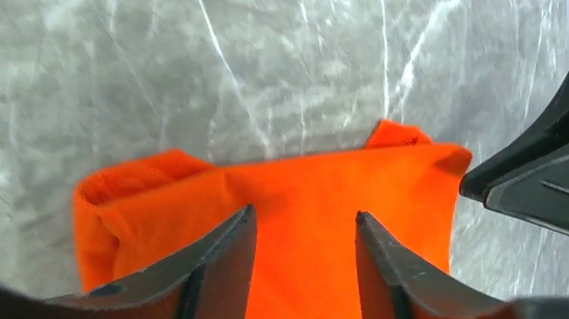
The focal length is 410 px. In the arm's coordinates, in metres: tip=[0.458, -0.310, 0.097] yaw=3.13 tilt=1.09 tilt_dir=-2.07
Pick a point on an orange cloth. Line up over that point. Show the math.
Orange cloth: pixel (143, 208)
Going straight down, the gripper lands at: (217, 207)
Offset right in the picture ≈ -0.036 m
Offset up in the picture ≈ 0.001 m
Picture right, in the arm's axes = (cos(yaw), sin(yaw)) = (cos(3.13), sin(3.13)) = (-1.000, 0.012)
Picture up, in the arm's axes = (-sin(yaw), cos(yaw)) = (-0.012, -1.000)
Move = offset right × picture right + offset up × picture up = -0.036 × (-1.000, 0.012) + 0.001 × (-0.012, -1.000) = (0.036, -0.001) m
Target = tip + move = (0.458, -0.310) + (0.036, -0.001) = (0.494, -0.311) m
Distance to move = √(0.036² + (-0.001)²) = 0.036 m
Already lined up (within 0.02 m)? 0.036 ≥ 0.02, so no
